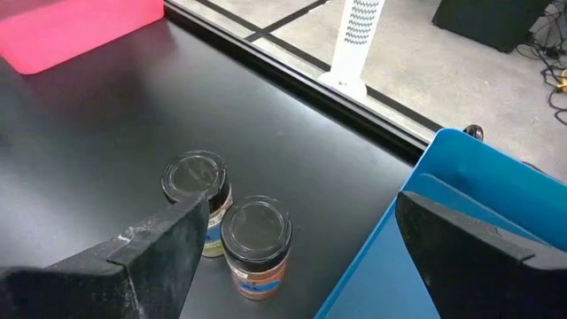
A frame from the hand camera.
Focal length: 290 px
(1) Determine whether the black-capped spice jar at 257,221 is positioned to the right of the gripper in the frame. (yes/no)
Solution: no
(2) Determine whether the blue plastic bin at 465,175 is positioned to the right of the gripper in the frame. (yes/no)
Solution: yes
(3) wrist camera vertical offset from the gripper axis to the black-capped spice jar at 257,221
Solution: down 42 millimetres
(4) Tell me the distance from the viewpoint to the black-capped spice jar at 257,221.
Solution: 176 millimetres
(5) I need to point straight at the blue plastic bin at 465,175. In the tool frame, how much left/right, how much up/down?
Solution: right 185 millimetres, down 69 millimetres
